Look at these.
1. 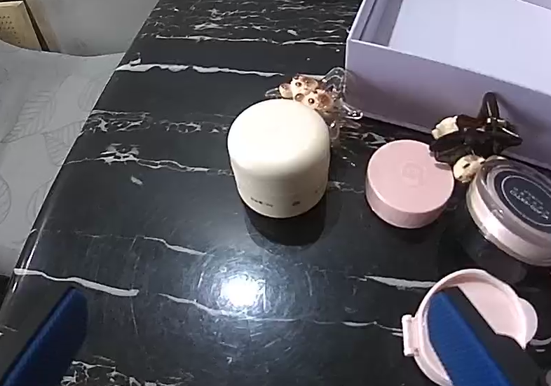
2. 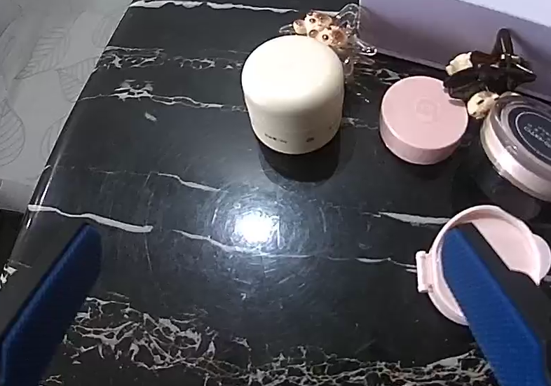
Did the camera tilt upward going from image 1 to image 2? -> No
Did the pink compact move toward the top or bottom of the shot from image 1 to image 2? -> Top
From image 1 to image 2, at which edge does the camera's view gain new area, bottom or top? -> Bottom
